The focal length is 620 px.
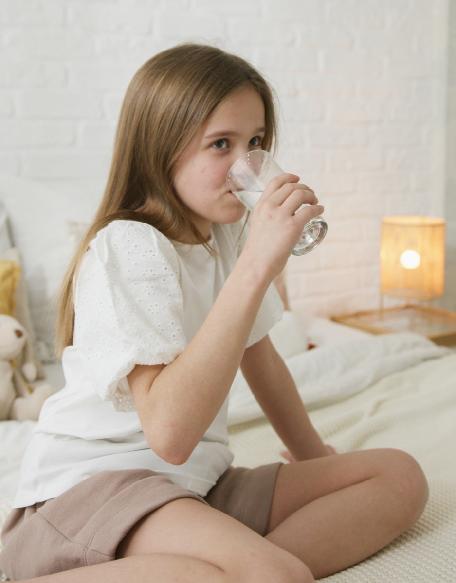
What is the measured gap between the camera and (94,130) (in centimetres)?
201

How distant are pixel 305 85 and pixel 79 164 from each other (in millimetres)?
912

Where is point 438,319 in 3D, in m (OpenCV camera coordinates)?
(0.84, 0.11, 2.50)

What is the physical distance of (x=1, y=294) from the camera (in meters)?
1.50

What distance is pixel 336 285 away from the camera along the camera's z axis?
8.26 ft

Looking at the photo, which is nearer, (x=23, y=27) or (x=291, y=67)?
(x=23, y=27)

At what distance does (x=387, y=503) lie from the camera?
0.87 metres

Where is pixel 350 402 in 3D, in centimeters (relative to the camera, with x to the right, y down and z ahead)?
(29, 26, 148)

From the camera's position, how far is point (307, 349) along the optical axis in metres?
1.81

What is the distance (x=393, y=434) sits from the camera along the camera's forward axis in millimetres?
1303

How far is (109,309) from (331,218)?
5.94ft

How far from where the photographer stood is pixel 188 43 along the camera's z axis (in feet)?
3.30

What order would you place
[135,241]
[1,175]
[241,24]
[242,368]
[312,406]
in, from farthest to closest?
1. [241,24]
2. [1,175]
3. [312,406]
4. [242,368]
5. [135,241]

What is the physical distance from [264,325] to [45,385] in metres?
0.63

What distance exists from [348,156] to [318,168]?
5.9 inches

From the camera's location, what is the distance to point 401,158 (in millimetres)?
2576

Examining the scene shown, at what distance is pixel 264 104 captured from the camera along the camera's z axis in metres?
1.01

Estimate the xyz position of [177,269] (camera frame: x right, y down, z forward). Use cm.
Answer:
(-7, -3, 88)

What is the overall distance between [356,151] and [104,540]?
206 cm

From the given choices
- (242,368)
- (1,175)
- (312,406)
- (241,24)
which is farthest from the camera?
(241,24)

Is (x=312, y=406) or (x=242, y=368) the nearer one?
(x=242, y=368)

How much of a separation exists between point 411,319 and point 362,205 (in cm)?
50

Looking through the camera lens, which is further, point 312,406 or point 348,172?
point 348,172
